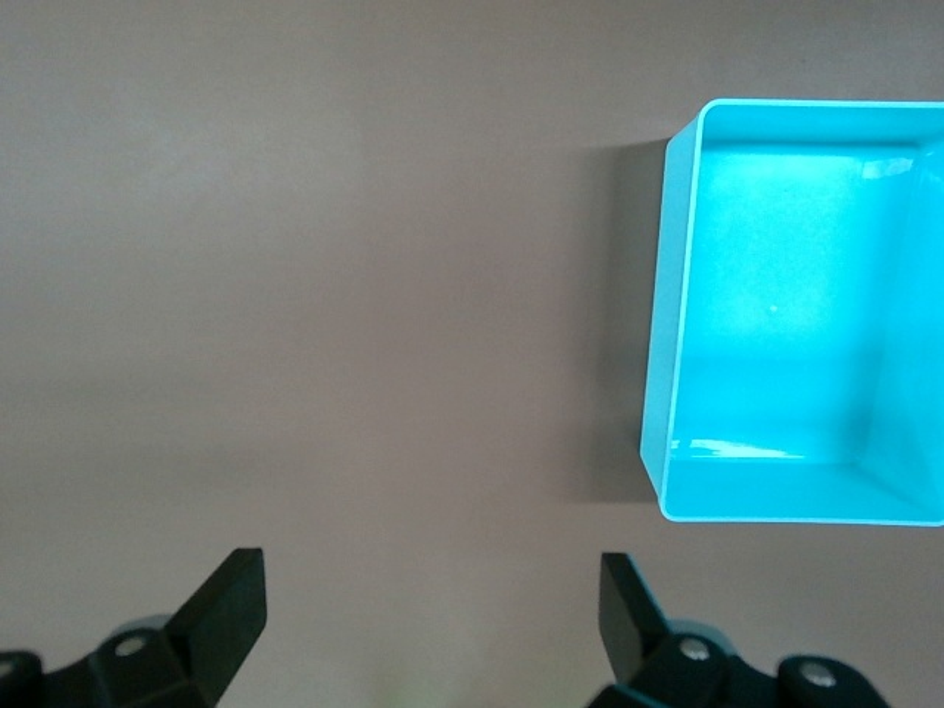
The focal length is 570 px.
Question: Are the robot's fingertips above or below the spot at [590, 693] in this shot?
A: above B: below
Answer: A

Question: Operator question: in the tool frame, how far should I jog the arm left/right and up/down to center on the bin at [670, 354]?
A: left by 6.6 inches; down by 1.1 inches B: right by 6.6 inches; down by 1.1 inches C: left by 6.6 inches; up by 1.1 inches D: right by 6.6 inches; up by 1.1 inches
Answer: D

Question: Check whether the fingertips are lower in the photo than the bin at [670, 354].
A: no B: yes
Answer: B

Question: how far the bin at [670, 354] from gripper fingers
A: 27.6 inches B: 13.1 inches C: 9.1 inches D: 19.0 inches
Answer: B

